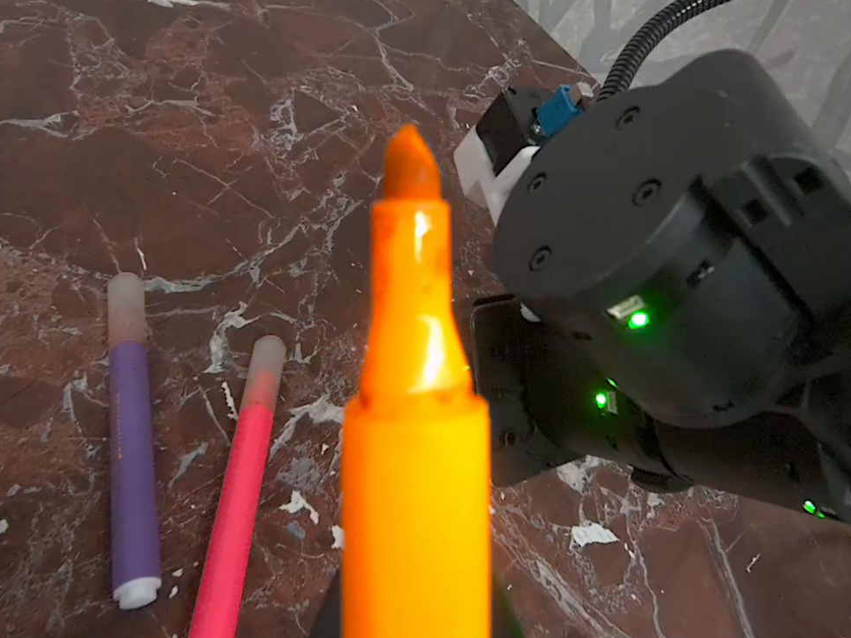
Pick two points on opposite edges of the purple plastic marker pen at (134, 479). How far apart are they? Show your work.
True size ≈ 13.3 cm
Opposite edges: (131, 274), (136, 606)
Apparent size = √((136 - 131)² + (606 - 274)²) = 332 px
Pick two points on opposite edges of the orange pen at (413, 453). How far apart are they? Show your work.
True size ≈ 1.5 cm
Opposite edges: (343, 453), (489, 453)
Apparent size = 489 - 343 = 146 px
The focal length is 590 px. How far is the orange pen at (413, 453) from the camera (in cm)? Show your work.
Depth = focal length · true size / apparent size = 590 · 1.5 / 146 = 6.1 cm
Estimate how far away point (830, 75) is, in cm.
57.4
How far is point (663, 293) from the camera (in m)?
0.12
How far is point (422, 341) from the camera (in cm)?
5.9
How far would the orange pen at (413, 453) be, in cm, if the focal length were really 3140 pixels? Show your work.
Depth = focal length · true size / apparent size = 3140 · 1.5 / 146 = 32.3 cm
